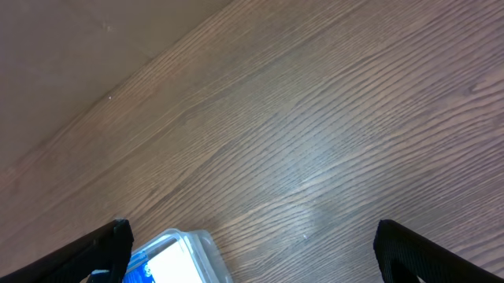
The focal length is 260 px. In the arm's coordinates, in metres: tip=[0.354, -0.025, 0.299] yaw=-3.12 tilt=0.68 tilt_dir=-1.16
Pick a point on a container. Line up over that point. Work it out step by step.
Container: pixel (200, 244)
Spot straight below the gripper: (311, 202)
Gap right in the picture ≈ -0.165 m
Gap up in the picture ≈ -0.065 m
Picture right, in the arm's axes = (cos(yaw), sin(yaw)) = (cos(-3.12), sin(-3.12)) = (-1.000, -0.022)
Picture up, in the arm's axes = (-sin(yaw), cos(yaw)) = (0.022, -1.000)
Move = gap right · picture right + gap up · picture up = -0.165 · (-1.000, -0.022) + (-0.065) · (0.022, -1.000) = (0.164, 0.069) m
Target = tip + move = (0.354, -0.025) + (0.164, 0.069) = (0.518, 0.044) m
Length of the move = √(0.164² + 0.069²) = 0.178 m
Already lined up (within 0.02 m)? 0.178 ≥ 0.02, so no
